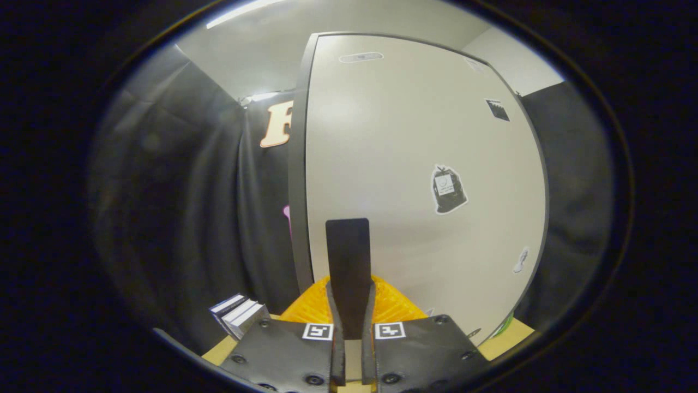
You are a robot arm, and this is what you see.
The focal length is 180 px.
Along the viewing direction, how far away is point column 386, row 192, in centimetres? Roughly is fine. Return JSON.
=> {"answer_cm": 15}
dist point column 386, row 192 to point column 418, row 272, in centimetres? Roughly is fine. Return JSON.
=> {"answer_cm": 9}
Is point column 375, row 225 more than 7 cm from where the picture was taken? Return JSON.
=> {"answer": true}
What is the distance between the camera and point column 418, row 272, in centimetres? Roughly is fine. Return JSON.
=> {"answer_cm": 15}
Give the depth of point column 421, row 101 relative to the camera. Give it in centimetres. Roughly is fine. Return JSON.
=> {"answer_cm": 15}
